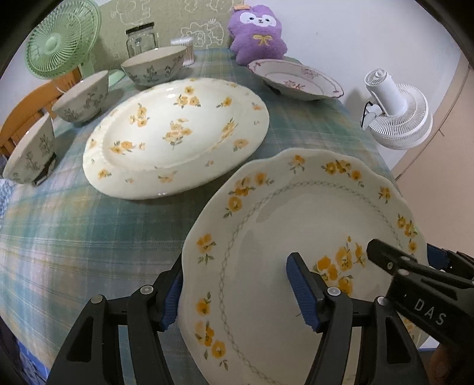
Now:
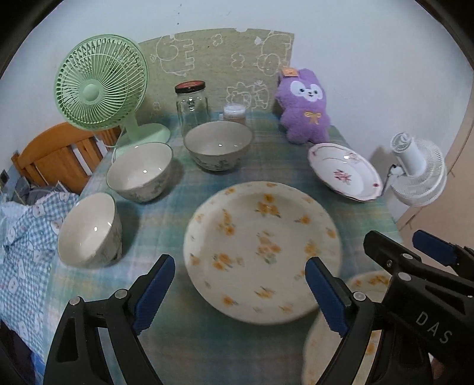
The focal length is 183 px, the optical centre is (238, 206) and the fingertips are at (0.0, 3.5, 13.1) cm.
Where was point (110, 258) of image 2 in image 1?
[38, 168]
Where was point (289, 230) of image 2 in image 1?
[208, 114]
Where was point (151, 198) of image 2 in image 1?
[87, 116]
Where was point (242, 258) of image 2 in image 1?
[145, 143]
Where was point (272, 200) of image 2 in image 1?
[193, 91]
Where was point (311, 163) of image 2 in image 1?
[254, 70]
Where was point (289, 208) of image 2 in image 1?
[210, 95]
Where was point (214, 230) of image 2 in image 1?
[125, 122]
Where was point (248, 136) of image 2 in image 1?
[182, 50]
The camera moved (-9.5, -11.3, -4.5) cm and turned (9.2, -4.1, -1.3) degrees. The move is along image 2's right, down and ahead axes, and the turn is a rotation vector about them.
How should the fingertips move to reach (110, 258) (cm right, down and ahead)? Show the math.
In image 1: (38, 168)
Lens distortion: too large to triangulate
Estimated depth ≈ 20.1 cm
Right of the camera ≈ -18.0 cm
Down from the camera ≈ 7.3 cm
Offset = (right, down, depth) - fingertips = (-18.0, 7.3, 20.1) - (0.0, 3.5, 13.1) = (-18.0, 3.8, 7.0) cm
Between the fingers? no
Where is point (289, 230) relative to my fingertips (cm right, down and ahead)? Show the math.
In image 1: (208, 114)
Lens distortion: too large to triangulate
Estimated depth ≈ 26.1 cm
Right of the camera ≈ 7.5 cm
Down from the camera ≈ 3.5 cm
Offset = (right, down, depth) - fingertips = (7.5, 3.5, 26.1) - (0.0, 3.5, 13.1) = (7.5, 0.0, 13.0) cm
Between the fingers? no
